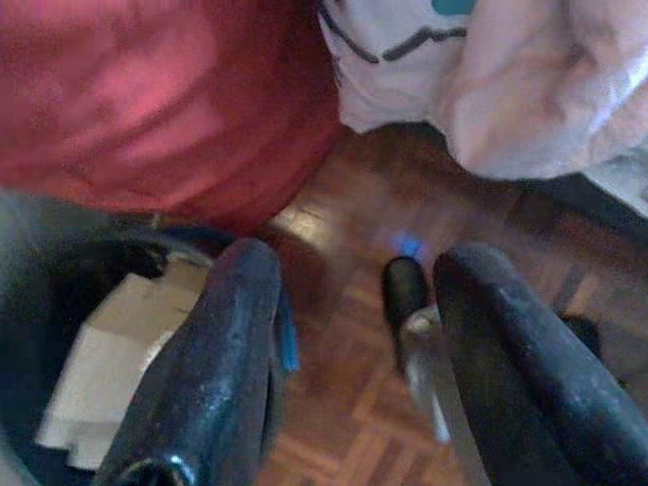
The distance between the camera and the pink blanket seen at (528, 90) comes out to 0.263 metres.
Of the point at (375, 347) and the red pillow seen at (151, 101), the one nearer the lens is the red pillow seen at (151, 101).
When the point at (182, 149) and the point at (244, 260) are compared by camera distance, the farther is the point at (182, 149).
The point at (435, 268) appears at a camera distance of 0.105 metres.
